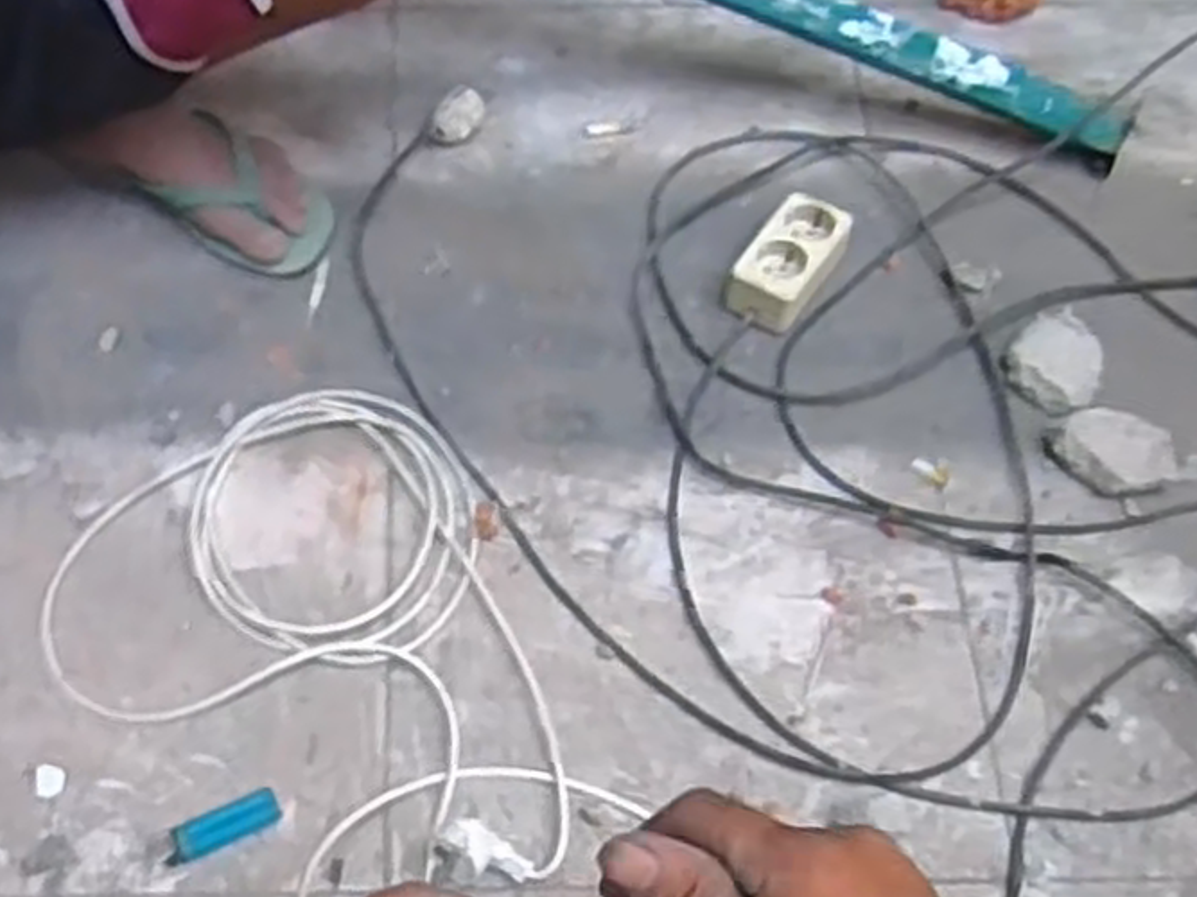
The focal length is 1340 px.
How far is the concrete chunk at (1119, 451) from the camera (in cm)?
94.8
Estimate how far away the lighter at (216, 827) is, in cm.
84.5
